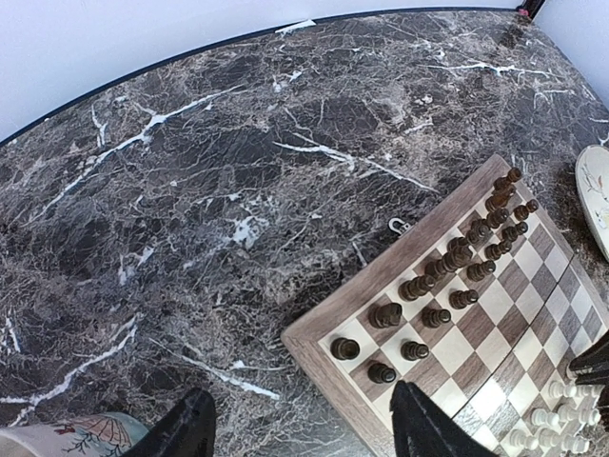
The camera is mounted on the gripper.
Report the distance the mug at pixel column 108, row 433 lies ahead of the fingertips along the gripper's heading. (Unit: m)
around 0.031 m
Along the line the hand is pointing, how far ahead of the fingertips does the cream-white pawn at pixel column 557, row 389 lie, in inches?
around 2.9 in
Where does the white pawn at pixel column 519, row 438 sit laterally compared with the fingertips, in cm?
18.9 cm to the right
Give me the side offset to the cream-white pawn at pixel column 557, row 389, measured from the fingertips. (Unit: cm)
24.5 cm to the right
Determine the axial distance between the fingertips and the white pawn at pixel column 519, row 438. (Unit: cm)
around 4.4 cm
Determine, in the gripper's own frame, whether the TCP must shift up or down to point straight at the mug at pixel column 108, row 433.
down
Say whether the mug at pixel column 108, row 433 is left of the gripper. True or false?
true
